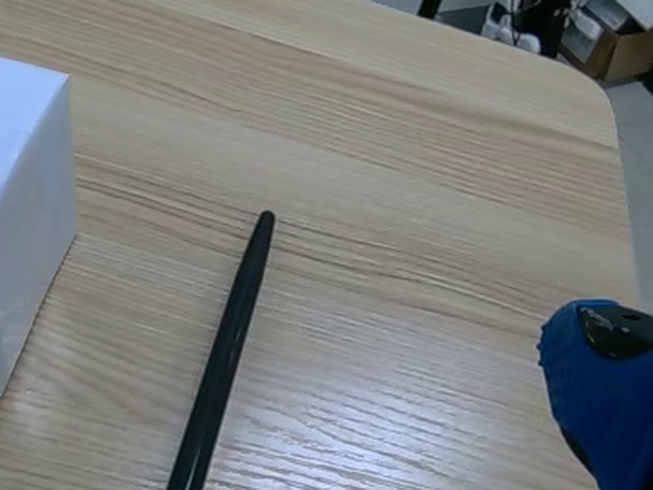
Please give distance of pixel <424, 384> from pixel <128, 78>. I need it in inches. 8.4 in
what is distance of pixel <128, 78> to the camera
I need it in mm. 365 mm
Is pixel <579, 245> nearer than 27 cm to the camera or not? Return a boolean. false
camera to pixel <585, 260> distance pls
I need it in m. 0.358 m
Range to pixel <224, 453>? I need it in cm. 24.9 cm
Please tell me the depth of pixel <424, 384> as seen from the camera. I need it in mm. 288 mm
